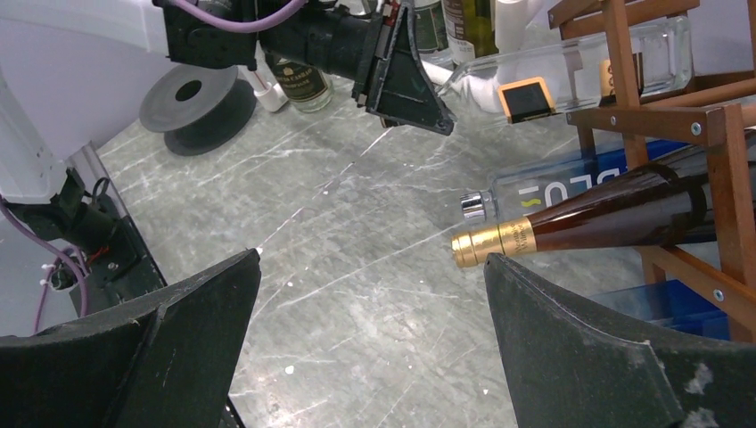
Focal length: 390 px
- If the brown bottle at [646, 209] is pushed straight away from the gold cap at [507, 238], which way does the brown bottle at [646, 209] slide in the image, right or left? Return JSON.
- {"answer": "right"}
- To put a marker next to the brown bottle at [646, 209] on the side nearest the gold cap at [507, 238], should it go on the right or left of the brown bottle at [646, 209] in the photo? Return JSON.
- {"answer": "left"}
